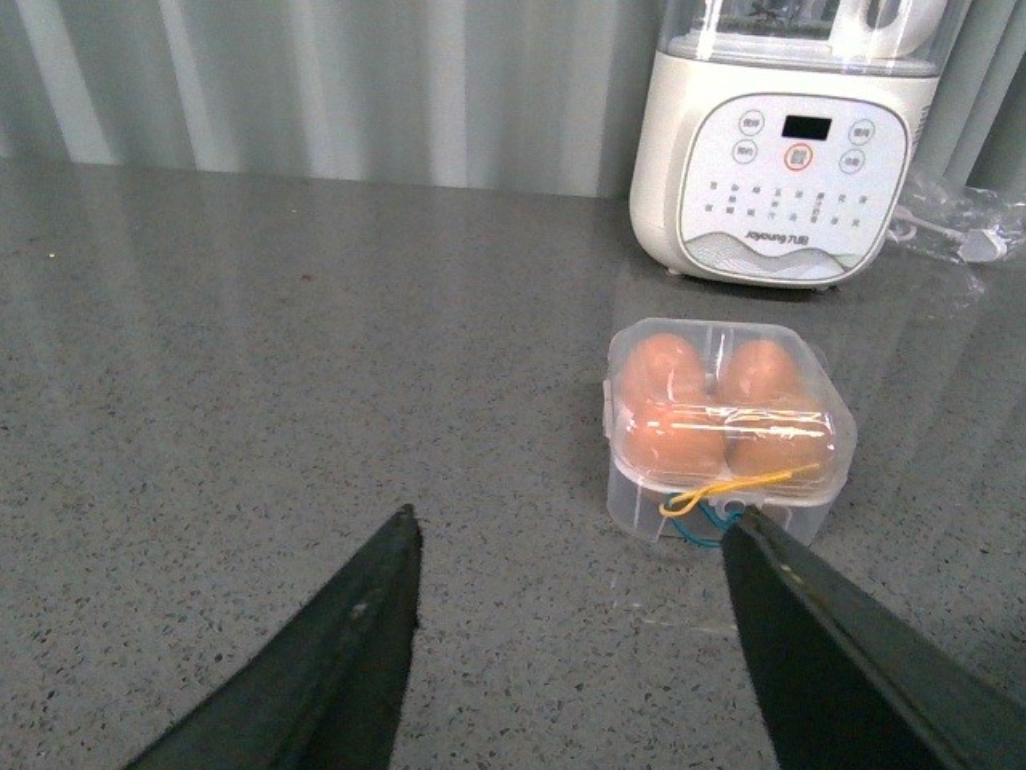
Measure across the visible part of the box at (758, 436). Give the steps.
Real size ≈ 10.4 cm
Opposite edges: (605, 427), (855, 442)
Size in pixels = √((855 − 605)² + (442 − 427)²) = 250 px
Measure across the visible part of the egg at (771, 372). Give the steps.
Real size ≈ 3.6 cm
Opposite edges: (720, 372), (799, 372)
Size in pixels = 799 − 720 = 79 px
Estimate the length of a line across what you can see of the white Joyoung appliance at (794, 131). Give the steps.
Real size ≈ 19.7 cm
Opposite edges: (648, 104), (913, 153)
Size in pixels = √((913 − 648)² + (153 − 104)²) = 269 px
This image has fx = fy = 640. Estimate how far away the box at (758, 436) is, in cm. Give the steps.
Distance from the camera = focal length × real size ÷ size in pixels = 640 × 10.4 ÷ 250 = 26.6 cm
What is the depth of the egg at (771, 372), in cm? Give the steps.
Distance from the camera = focal length × real size ÷ size in pixels = 640 × 3.6 ÷ 79 = 29.2 cm
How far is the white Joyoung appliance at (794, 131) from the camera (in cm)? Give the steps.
Distance from the camera = focal length × real size ÷ size in pixels = 640 × 19.7 ÷ 269 = 46.9 cm
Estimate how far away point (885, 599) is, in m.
0.268
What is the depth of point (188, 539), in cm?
27.5
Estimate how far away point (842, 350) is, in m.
0.462
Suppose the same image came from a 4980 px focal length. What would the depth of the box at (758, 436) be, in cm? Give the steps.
Distance from the camera = focal length × real size ÷ size in pixels = 4980 × 10.4 ÷ 250 = 207.2 cm
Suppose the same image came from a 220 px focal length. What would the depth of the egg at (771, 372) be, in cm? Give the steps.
Distance from the camera = focal length × real size ÷ size in pixels = 220 × 3.6 ÷ 79 = 10.0 cm
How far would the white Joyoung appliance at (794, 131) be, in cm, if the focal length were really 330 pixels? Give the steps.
Distance from the camera = focal length × real size ÷ size in pixels = 330 × 19.7 ÷ 269 = 24.2 cm
